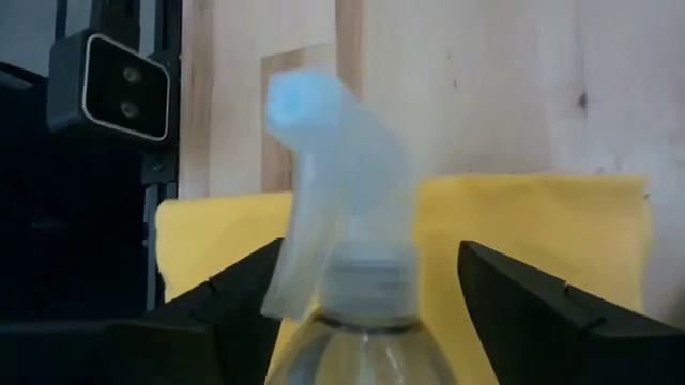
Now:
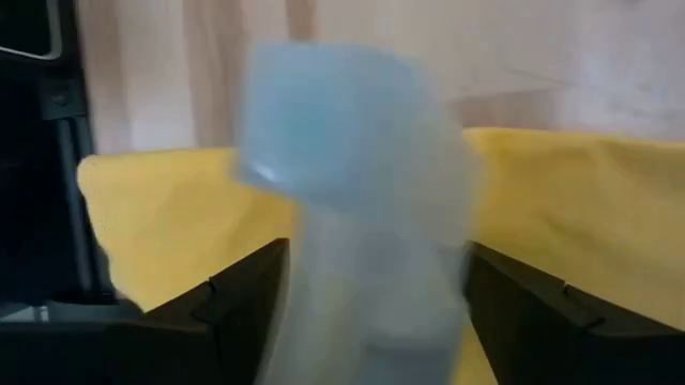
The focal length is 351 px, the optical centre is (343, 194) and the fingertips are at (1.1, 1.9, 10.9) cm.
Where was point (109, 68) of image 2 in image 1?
[198, 144]
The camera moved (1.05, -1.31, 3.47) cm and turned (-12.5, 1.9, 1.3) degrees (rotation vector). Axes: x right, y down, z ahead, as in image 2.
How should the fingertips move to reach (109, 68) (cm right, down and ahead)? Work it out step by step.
Same point in image 1: (198, 144)
Lens distortion: small
With the camera's turn undone = (198, 144) rotated by (12.5, -1.9, -1.3) degrees = (173, 64)
Shift in x = 173 - 109 = 64 px
Pixels from centre = 173 - 343 = -170 px
Depth = (focal length · move right - pixels from centre · move ahead) / shift = (351 · 1.05 - (-170) · 3.47) / 64 = (368.55 - (-589.9)) / 64 = 958.45 / 64 = 15.0 cm
Right of the camera = (x - centre x) · depth / focal length = (109 - 343) · 15.0 / 351 = -10.0 cm
Down from the camera = (y - centre y) · depth / focal length = (68 - 194) · 15.0 / 351 = -5.4 cm
From the fingertips = (right, down, depth) - fingertips = (-10.0, -5.4, 15.0) - (1.1, 1.9, 10.9) = (-11.1, -7.3, 4.1) cm
Would closing now pinch that exact spot? no
